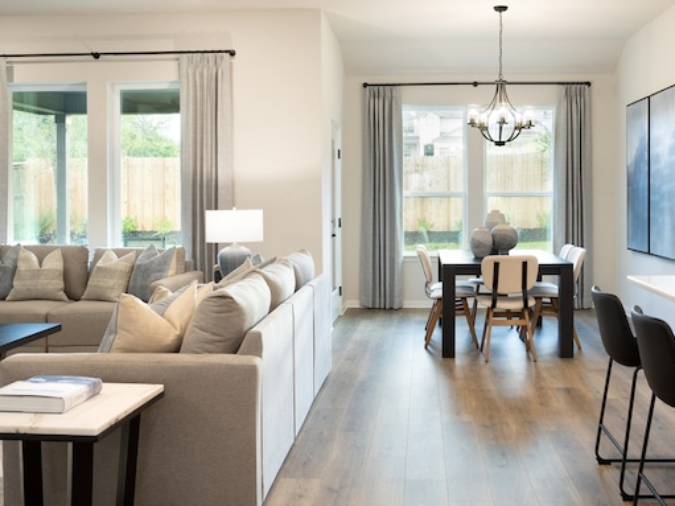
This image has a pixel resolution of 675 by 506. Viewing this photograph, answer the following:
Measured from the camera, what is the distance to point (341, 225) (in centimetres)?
816

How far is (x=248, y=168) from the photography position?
6.64 metres

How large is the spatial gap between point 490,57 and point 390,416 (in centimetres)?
487

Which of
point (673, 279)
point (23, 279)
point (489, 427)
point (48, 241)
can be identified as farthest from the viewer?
point (48, 241)

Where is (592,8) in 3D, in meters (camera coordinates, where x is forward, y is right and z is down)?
(6.25, 2.15, -2.06)

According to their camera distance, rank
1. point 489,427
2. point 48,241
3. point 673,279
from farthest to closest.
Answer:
point 48,241
point 489,427
point 673,279

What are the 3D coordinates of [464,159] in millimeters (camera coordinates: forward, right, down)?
(8476, 1427, -1053)

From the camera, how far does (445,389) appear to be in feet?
16.2

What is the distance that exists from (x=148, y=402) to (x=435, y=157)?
6.23m

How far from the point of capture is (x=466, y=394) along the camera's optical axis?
479cm

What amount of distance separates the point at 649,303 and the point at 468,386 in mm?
2762

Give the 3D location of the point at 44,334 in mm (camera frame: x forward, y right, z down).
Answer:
(4566, -1677, 465)

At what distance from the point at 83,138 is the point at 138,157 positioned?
542mm

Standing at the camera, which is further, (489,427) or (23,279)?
(23,279)

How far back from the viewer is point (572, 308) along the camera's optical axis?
5.74m

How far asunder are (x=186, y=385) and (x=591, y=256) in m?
6.28

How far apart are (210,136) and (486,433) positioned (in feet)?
12.3

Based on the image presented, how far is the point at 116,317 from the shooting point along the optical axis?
3.20 metres

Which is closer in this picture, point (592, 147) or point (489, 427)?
point (489, 427)

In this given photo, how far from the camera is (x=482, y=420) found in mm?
4212

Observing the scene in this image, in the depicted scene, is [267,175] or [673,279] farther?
[267,175]

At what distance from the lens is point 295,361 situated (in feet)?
12.7

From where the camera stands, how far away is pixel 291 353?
147 inches
